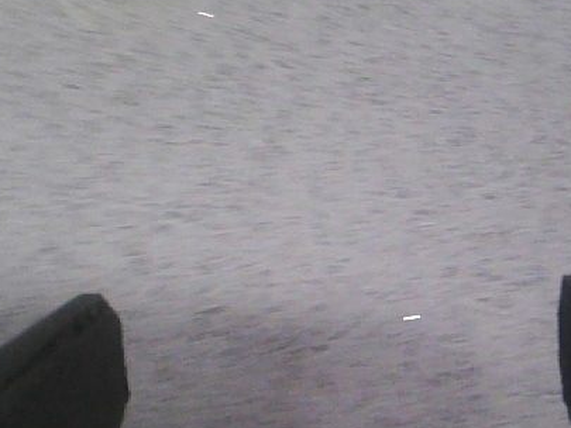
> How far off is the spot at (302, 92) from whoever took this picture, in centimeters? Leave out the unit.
27
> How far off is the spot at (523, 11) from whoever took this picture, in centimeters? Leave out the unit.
32
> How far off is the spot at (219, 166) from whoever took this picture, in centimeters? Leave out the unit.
25
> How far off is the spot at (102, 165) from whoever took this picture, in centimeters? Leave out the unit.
24
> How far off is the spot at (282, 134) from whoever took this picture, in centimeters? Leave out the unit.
26
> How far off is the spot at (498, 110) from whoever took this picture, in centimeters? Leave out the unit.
29
